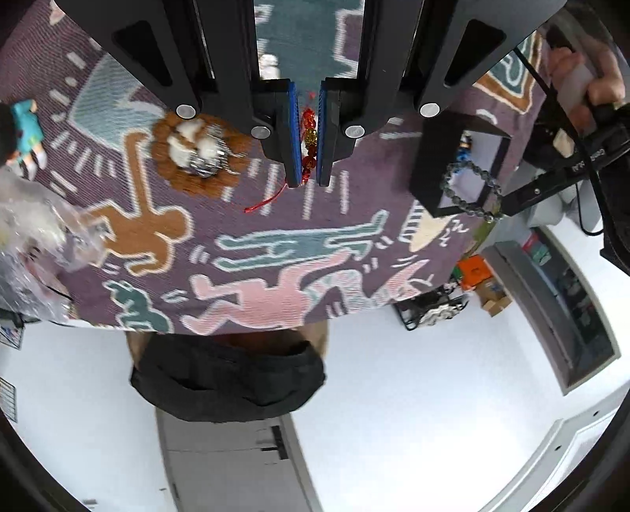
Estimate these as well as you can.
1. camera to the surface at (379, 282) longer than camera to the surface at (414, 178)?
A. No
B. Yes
B. Yes
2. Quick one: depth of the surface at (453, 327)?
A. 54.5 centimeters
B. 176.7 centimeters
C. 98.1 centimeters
B. 176.7 centimeters
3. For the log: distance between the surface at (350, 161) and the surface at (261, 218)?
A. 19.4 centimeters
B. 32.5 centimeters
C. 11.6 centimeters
C. 11.6 centimeters
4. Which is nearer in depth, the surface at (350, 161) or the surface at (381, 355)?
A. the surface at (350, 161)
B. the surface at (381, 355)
A. the surface at (350, 161)
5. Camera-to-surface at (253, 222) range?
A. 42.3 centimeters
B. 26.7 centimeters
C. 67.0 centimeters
B. 26.7 centimeters
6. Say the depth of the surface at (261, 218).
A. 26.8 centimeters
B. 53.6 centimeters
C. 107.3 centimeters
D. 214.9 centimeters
A. 26.8 centimeters
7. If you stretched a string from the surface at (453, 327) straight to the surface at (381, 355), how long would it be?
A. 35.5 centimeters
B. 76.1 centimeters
B. 76.1 centimeters
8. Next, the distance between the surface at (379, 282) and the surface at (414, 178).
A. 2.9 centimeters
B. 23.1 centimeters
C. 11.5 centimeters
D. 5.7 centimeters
B. 23.1 centimeters
